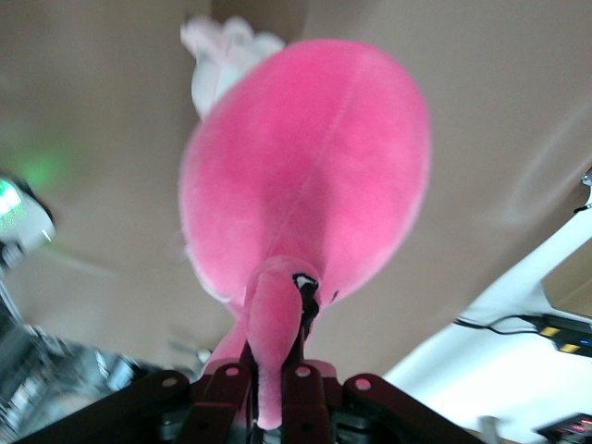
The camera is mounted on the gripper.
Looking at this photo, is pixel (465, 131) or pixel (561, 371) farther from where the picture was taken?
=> The more distant is pixel (561, 371).
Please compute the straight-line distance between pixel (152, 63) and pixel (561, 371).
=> approx 115.6 centimeters
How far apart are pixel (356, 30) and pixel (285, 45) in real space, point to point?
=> It's about 9.5 centimeters.
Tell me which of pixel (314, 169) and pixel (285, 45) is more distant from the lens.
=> My answer is pixel (285, 45).
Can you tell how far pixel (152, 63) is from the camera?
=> Somewhere near 52.3 centimeters.
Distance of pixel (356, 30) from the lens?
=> About 44.9 centimeters from the camera.
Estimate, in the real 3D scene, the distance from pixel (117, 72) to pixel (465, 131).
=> They're about 53.0 centimeters apart.
